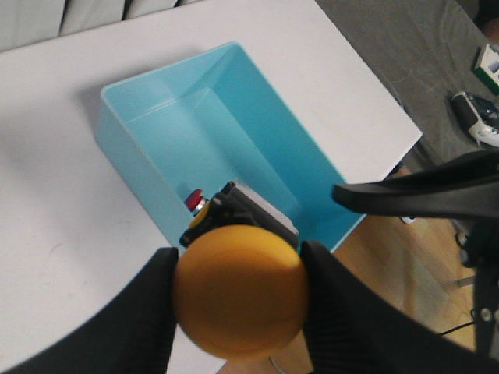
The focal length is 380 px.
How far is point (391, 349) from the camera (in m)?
0.067
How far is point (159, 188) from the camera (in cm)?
44.1
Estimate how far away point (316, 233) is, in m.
0.612
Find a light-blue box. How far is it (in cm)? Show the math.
Location: (198, 122)
Edge pixels: (152, 217), (292, 114)
Span in pixels = √((292 - 152)² + (217 - 114)²) = 174 px
True span ≈ 25.1 cm
Distance from the camera = focal length × true span / span in pixels = 380 × 25.1 / 174 = 54.8 cm
